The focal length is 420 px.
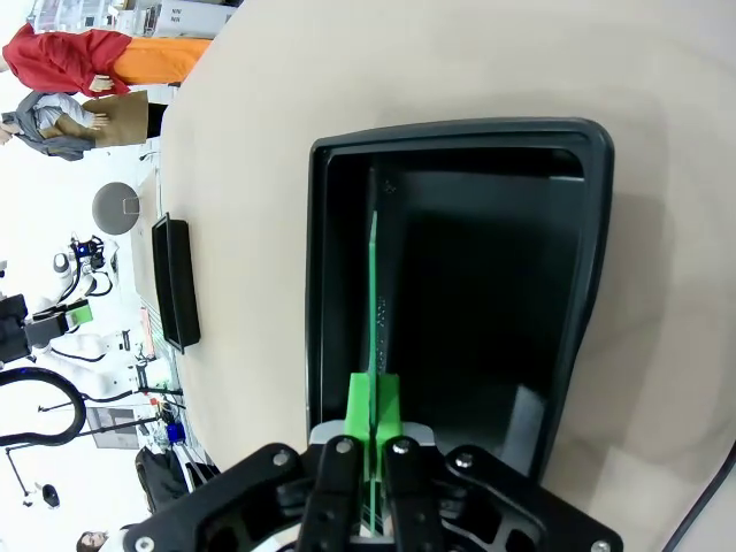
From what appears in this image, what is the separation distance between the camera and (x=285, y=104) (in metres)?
0.27

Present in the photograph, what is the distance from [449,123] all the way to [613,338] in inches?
3.54

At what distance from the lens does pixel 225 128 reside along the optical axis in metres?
0.37

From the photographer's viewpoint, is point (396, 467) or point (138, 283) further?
point (138, 283)

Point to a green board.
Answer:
[374,289]

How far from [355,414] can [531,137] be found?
0.333 ft

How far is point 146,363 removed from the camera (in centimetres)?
154.8

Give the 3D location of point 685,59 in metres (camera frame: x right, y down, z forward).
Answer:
(0.096, -0.069, 0.083)

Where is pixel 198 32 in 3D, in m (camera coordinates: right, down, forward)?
(-1.020, -1.534, 2.005)

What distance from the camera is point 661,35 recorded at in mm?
86

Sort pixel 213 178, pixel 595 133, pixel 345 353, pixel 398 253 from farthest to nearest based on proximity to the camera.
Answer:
1. pixel 213 178
2. pixel 345 353
3. pixel 398 253
4. pixel 595 133

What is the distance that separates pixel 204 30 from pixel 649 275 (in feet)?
8.76

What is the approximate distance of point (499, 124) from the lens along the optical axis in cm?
11.2

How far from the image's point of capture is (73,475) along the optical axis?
2.17 meters

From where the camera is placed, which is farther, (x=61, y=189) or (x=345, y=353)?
(x=61, y=189)

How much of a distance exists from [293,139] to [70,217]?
2950mm

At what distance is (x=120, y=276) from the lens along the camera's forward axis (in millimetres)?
2378

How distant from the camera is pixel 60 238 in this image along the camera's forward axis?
7.544ft
